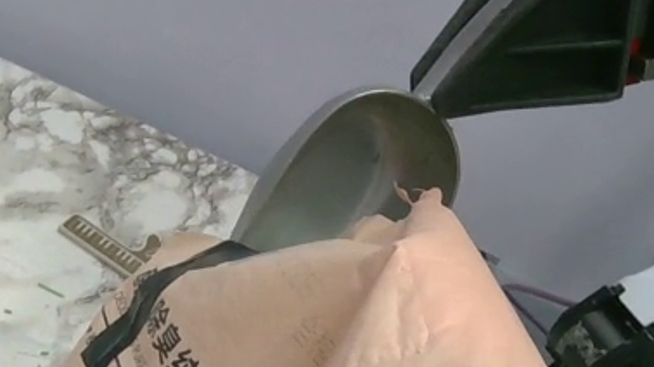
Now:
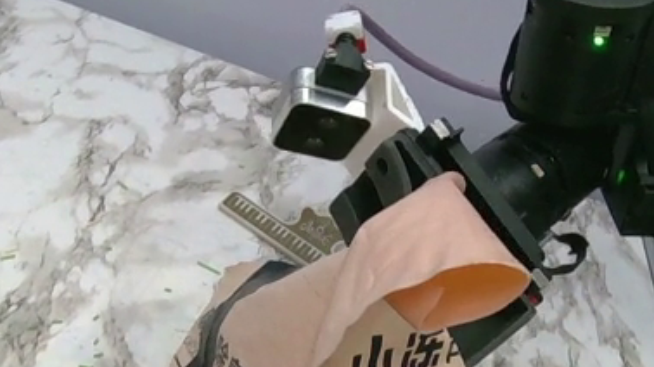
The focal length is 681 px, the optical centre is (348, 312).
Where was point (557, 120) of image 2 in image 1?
moved
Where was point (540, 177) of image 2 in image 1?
moved
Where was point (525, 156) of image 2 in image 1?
moved
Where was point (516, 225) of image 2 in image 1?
hidden
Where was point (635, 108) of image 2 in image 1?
moved
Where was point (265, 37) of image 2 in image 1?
[99, 63]
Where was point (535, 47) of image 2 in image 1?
moved
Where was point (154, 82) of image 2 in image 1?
out of view
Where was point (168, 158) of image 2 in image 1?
out of view
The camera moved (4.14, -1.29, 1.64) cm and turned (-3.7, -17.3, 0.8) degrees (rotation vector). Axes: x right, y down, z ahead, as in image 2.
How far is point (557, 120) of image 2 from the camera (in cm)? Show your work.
In image 1: it moved, so can't triangulate
Estimated depth ≈ 32.8 cm
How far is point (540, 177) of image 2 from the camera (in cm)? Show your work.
In image 1: it moved, so can't triangulate
Estimated depth ≈ 33.3 cm
